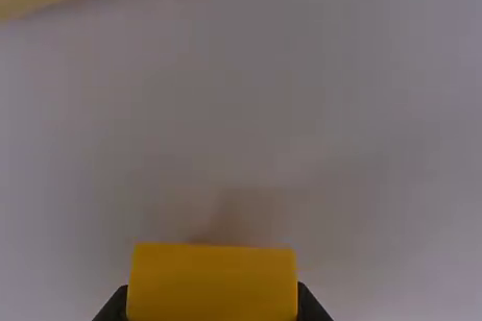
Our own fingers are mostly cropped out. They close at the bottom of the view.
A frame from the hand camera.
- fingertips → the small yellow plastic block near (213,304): 0.020 m
